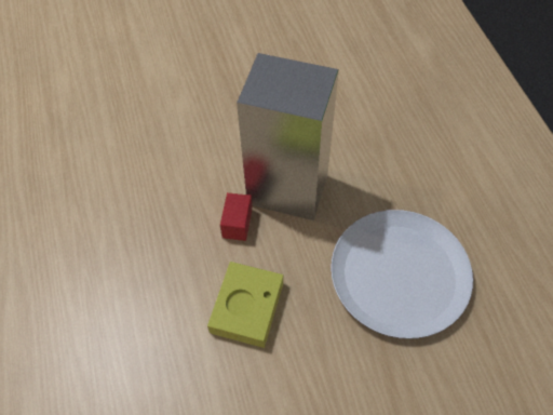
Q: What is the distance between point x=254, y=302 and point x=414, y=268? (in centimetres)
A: 17.6
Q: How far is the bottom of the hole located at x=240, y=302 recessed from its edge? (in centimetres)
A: 0.6
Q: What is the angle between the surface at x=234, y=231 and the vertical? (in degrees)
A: 2
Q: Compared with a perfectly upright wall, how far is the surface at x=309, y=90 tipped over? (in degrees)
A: 90
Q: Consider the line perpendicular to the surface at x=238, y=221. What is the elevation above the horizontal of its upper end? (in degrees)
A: 88
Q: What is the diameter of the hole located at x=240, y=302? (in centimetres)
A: 2.9
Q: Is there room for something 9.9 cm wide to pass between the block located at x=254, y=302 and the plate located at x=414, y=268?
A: no
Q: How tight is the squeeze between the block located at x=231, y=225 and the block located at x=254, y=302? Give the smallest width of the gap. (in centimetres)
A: 3.6
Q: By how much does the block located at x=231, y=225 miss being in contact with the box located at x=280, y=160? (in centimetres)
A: 0.4
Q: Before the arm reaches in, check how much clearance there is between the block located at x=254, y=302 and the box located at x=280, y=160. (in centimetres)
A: 8.3
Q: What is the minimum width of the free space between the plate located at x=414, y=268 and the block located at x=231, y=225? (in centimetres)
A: 9.7
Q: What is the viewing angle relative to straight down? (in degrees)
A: 31
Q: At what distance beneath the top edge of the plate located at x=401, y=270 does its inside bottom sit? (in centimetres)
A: 1.1
